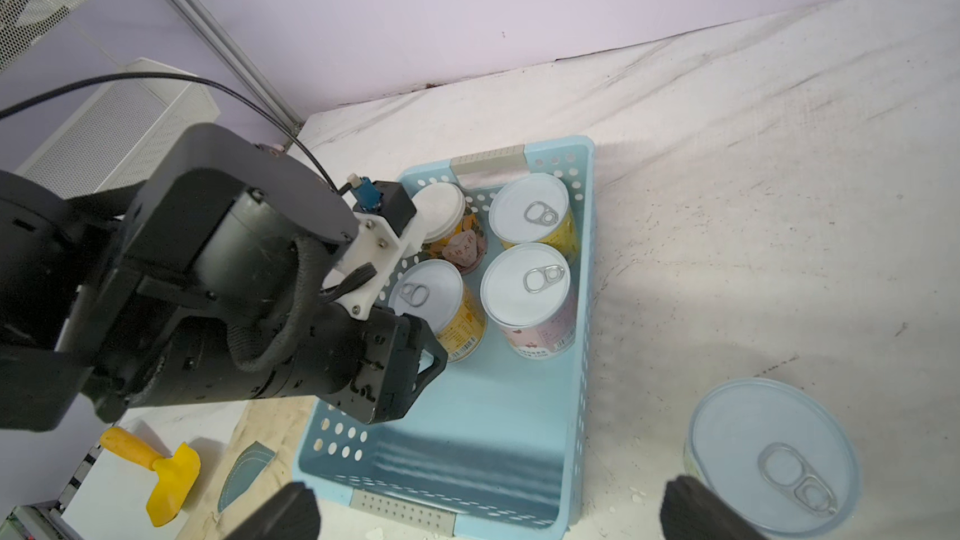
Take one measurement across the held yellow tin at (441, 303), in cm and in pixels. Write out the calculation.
True size ≈ 9.3 cm
Edge pixels: (407, 271), (480, 340)
Size in the image = √((480 - 407)² + (340 - 271)²) = 100 px
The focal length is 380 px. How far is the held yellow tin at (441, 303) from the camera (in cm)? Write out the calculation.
Distance from the camera = focal length × true size / size in the image = 380 × 9.3 / 100 = 35.3 cm
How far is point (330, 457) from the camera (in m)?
0.307
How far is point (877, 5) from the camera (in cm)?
37.6
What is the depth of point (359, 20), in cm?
57.6
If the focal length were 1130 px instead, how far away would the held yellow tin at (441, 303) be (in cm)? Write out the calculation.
Distance from the camera = focal length × true size / size in the image = 1130 × 9.3 / 100 = 105.1 cm
